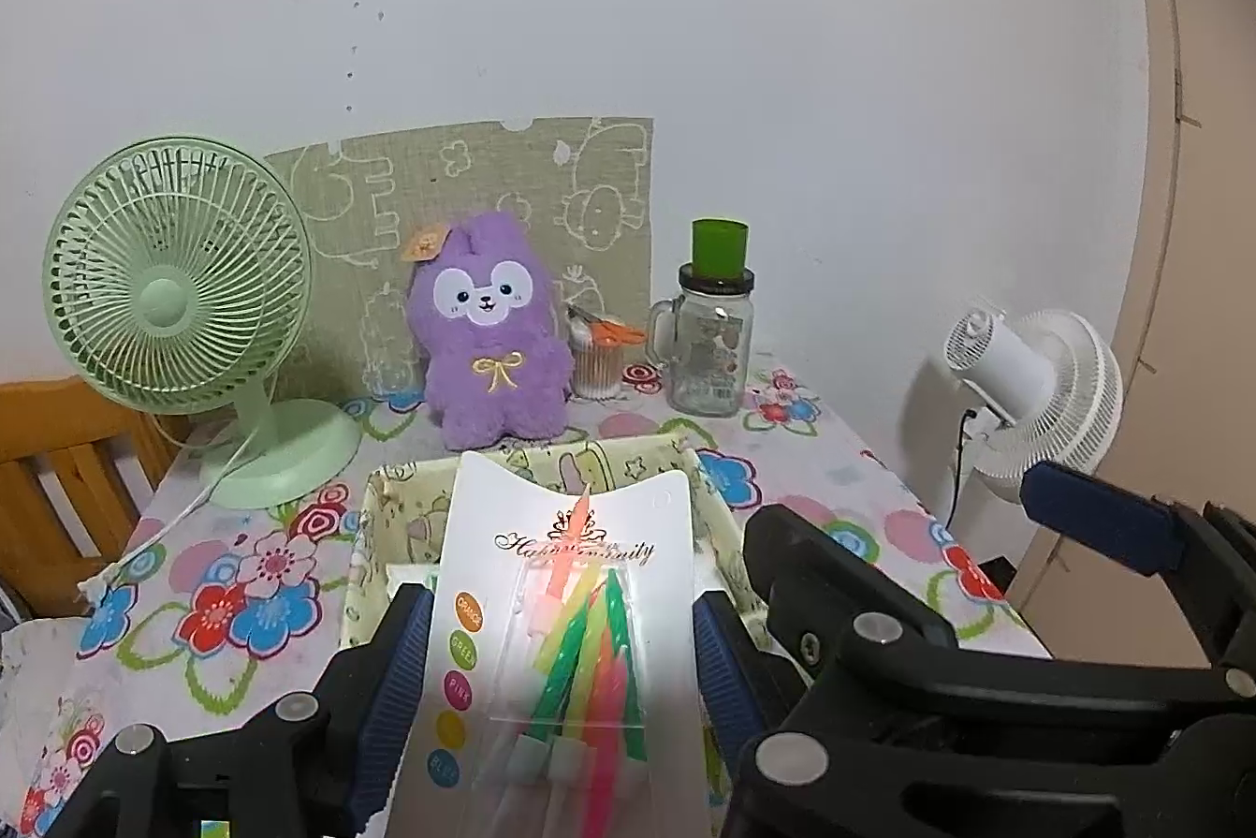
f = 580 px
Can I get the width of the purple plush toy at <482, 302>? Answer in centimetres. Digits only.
12.4
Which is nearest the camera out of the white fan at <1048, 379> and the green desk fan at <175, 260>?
green desk fan
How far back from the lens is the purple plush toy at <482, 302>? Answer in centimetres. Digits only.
50.7
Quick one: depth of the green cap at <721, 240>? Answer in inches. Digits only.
18.9
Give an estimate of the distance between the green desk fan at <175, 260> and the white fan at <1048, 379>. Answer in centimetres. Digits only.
95.2
